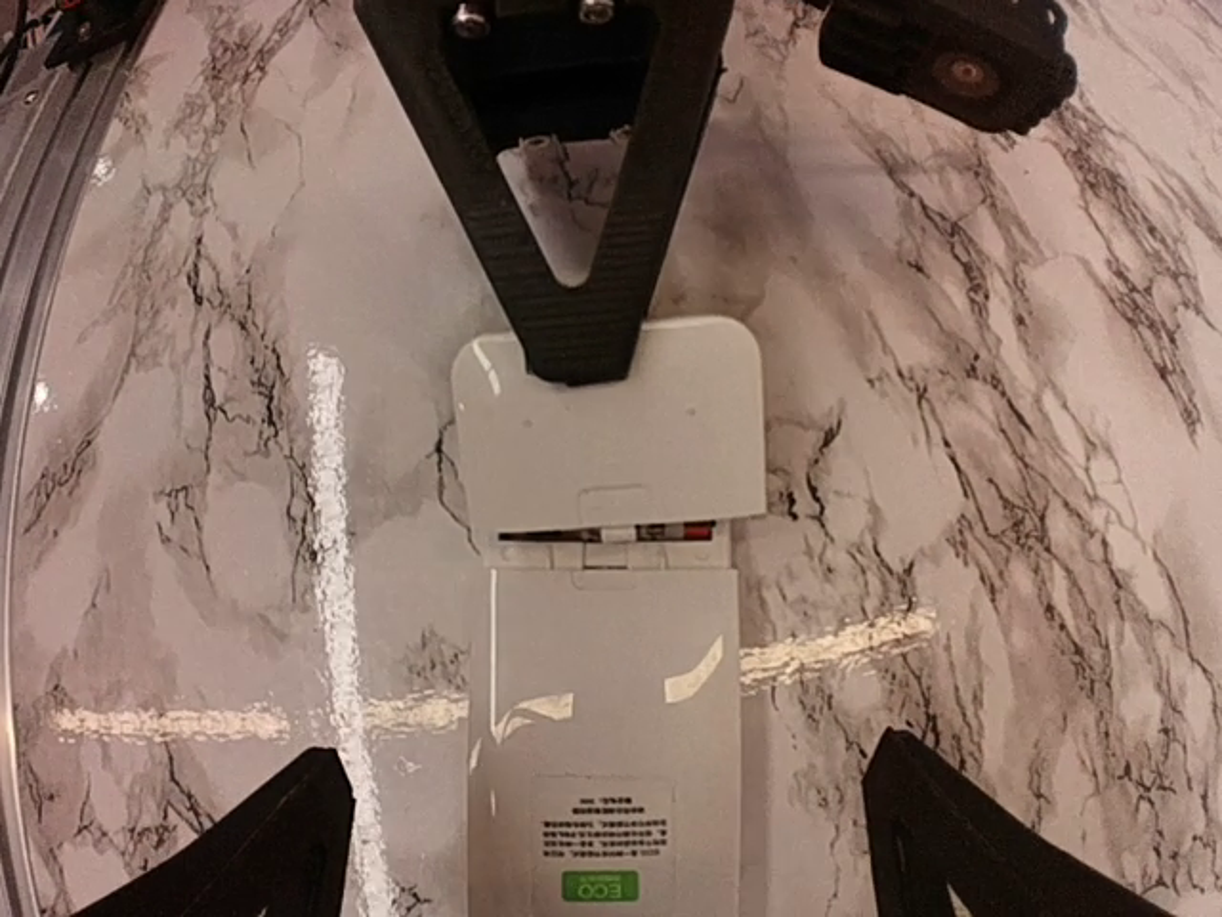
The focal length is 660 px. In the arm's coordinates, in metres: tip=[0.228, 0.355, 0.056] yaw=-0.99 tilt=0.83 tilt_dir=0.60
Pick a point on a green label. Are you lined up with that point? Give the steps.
Green label: at (583, 887)
Going straight down, the gripper lands at: (610, 767)
Offset right in the picture ≈ -0.006 m
Offset up in the picture ≈ -0.025 m
Picture right, in the arm's axes = (cos(yaw), sin(yaw)) = (cos(-0.99), sin(-0.99)) = (0.549, -0.836)
Picture up, in the arm's axes = (-sin(yaw), cos(yaw)) = (0.836, 0.549)
Move = offset right · picture right + offset up · picture up = -0.006 · (0.549, -0.836) + (-0.025) · (0.836, 0.549) = (-0.024, -0.009) m
Goal = tip + move = (0.228, 0.355) + (-0.024, -0.009) = (0.204, 0.346) m
Distance to move = √((-0.024)² + (-0.009)²) = 0.026 m
Lined up (within 0.02 m)? 0.026 ≥ 0.02, so no
